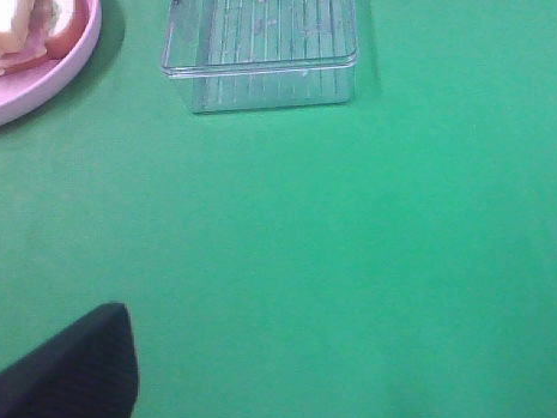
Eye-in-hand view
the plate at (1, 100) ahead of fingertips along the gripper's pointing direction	334 mm
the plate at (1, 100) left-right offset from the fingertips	left: 247 mm
